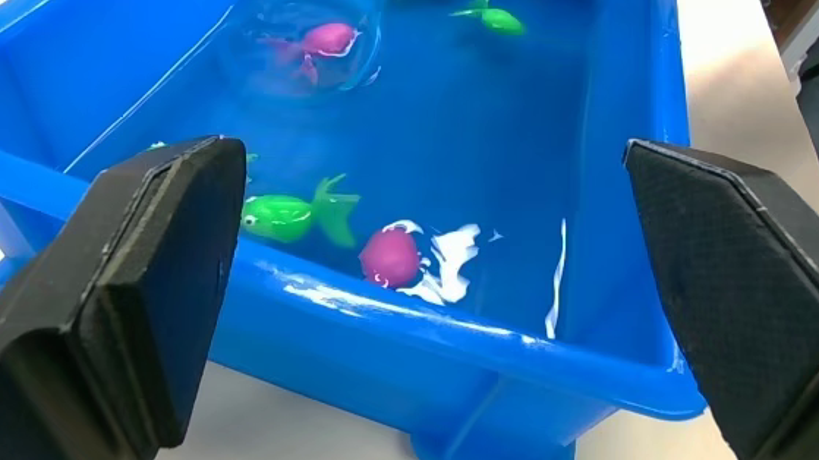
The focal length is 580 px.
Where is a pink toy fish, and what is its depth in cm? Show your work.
Position in the image: (390, 260)
Endpoints: (361, 266), (417, 251)
Span in pixels = sqrt((417 - 361)^2 + (266 - 251)^2) = 58 px
Physical span ≈ 1.9 cm
Distance from the camera = focal length * physical span / span in pixels = 580 * 1.9 / 58 = 19.0 cm
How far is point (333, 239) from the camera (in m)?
0.198
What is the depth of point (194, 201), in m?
0.072
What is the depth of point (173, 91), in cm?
23.1
